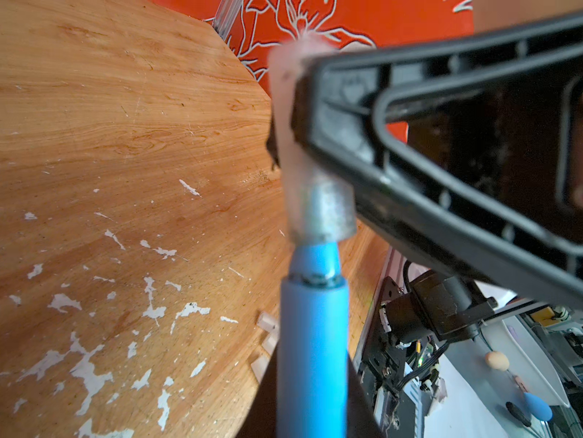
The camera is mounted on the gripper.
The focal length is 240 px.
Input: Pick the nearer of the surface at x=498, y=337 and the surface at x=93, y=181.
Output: Of the surface at x=498, y=337 and the surface at x=93, y=181, the one in front from the camera's view is the surface at x=93, y=181.
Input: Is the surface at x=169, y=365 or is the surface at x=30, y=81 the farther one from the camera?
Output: When the surface at x=169, y=365 and the surface at x=30, y=81 are compared by camera distance, the farther is the surface at x=30, y=81.
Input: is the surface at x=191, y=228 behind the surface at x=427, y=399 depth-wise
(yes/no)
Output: No.
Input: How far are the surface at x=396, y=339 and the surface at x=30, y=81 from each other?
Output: The 3D distance between the surface at x=396, y=339 and the surface at x=30, y=81 comes to 542mm.
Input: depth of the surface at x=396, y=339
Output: The surface at x=396, y=339 sits 378mm from the camera.
